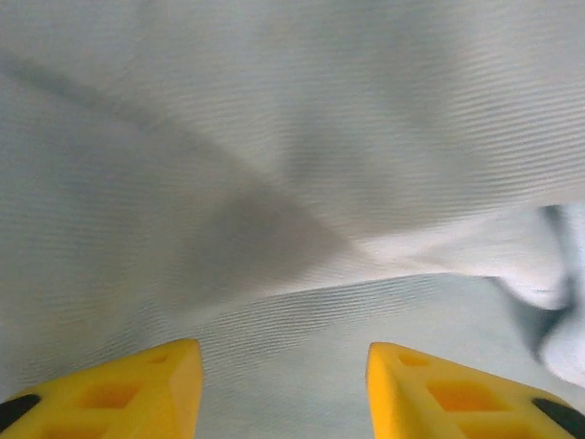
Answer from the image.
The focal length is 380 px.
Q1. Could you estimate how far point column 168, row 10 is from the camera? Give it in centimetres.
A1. 8.2 cm.

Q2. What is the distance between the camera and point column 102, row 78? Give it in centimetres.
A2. 8.1 cm.

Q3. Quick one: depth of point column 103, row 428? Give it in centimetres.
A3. 5.7 cm.

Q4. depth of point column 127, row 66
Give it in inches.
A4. 3.2 in.

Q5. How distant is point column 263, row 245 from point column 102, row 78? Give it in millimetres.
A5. 60 mm.

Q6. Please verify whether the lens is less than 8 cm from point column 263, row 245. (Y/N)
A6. N.

